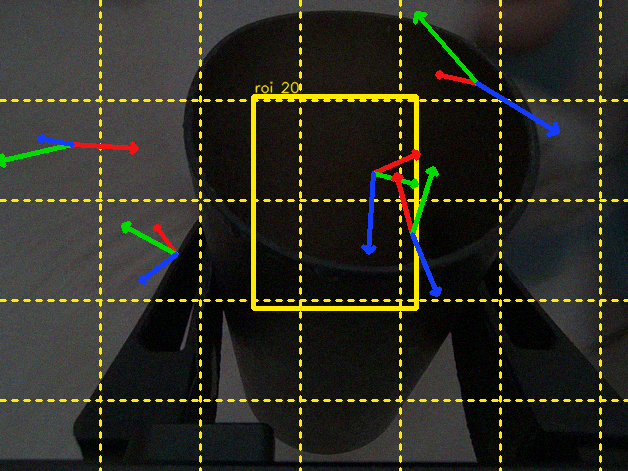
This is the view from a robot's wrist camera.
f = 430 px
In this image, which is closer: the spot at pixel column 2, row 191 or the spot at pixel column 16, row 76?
the spot at pixel column 2, row 191

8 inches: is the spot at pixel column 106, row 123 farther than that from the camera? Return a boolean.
true

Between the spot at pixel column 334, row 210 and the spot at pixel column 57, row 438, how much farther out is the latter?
~2.0 inches

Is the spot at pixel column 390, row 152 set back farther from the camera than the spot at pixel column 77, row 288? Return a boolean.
false

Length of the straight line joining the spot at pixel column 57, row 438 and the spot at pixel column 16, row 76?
~20.3 inches

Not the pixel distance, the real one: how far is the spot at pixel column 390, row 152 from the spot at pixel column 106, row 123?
~17.2 inches

